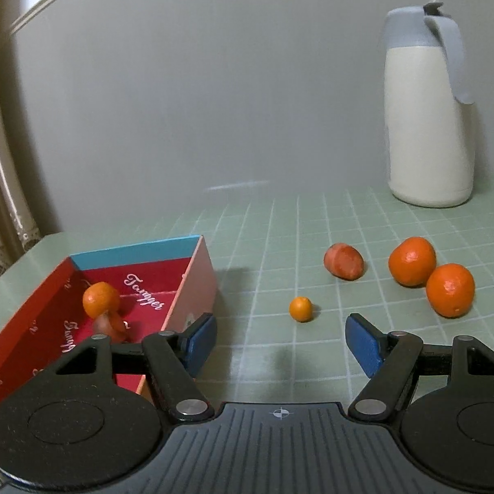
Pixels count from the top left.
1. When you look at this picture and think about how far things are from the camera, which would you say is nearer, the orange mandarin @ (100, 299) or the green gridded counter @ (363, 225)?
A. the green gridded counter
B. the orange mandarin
B
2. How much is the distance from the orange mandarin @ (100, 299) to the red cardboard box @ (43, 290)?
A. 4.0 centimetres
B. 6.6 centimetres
B
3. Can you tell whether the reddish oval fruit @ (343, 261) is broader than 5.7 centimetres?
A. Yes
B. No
B
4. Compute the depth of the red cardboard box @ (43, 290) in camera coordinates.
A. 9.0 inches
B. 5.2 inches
A
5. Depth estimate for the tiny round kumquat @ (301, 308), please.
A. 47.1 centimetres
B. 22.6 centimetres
B
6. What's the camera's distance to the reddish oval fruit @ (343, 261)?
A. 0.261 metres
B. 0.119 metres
A
